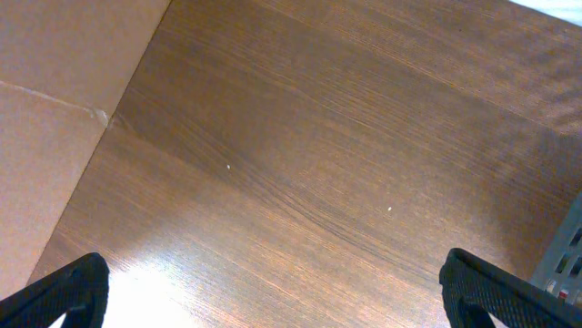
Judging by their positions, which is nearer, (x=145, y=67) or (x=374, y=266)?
(x=374, y=266)

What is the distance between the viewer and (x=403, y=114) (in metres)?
0.43

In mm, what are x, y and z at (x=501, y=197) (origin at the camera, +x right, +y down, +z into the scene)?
(287, 44, 402)

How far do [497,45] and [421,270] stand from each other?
0.34 meters

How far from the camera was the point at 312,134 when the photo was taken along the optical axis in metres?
0.44

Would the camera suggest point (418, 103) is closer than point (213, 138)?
Yes

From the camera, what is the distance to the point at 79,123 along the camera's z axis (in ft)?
1.45

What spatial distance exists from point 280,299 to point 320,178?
186 mm

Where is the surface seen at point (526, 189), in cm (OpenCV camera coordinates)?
(31.9, 3.3, 39.9)

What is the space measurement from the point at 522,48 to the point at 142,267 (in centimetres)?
65.1

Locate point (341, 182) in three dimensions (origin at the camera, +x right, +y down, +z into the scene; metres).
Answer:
(0.071, 0.026, 0.431)

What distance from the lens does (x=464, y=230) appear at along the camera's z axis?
0.41 m

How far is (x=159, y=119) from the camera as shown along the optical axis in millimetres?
475

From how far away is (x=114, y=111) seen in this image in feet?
1.60

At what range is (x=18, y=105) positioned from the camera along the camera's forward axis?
36.2cm

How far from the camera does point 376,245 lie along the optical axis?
1.371 ft

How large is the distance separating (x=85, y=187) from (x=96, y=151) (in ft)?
0.20

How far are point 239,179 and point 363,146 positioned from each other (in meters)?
0.19

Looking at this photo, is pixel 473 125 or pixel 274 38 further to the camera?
pixel 274 38

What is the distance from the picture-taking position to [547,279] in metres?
0.37

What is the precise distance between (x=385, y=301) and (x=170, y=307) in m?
0.32
